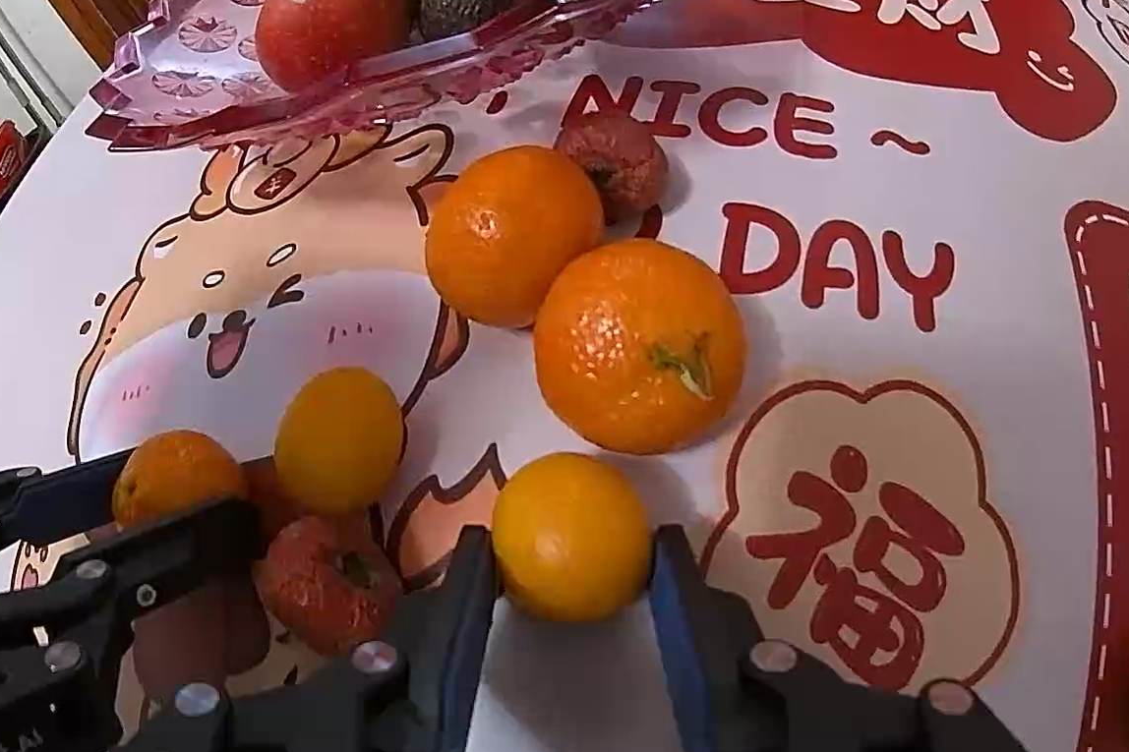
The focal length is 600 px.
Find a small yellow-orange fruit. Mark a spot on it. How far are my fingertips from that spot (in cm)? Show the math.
Where the fingertips would meet: at (575, 551), depth ≈ 12.9 cm
Small yellow-orange fruit: at (571, 536), depth ≈ 10.6 cm
Forward = object depth - fingertip depth = 10.6 - 12.9 = -2.3 cm
Right of the fingertips ≈ -0.1 cm
Down from the fingertips ≈ -0.9 cm
Total distance = √(forward² + right² + down²) = √((-2.3)² + (-0.1)² + (-0.9)²) = 2.5 cm
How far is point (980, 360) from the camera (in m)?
0.13
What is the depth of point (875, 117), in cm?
17.2
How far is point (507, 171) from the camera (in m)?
0.13
